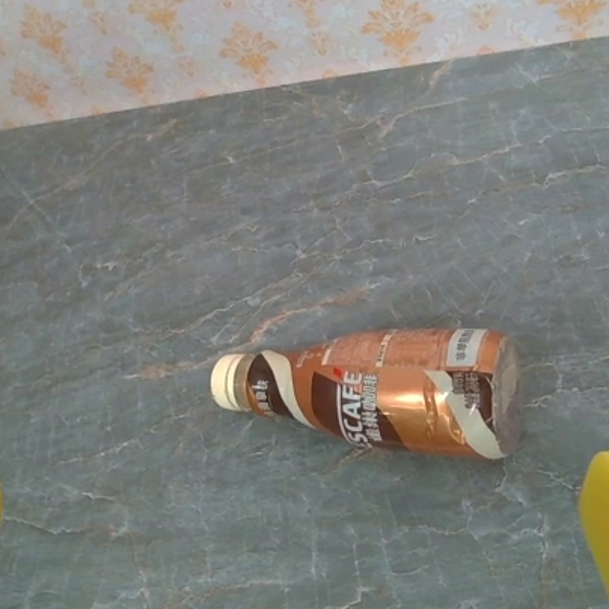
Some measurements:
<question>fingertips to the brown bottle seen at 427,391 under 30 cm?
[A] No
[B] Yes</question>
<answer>B</answer>
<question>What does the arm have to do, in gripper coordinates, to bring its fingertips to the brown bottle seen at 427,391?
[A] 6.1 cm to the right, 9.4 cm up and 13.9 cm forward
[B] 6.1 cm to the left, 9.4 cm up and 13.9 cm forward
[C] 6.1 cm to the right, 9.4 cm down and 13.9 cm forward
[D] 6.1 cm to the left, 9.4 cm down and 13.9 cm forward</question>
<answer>C</answer>
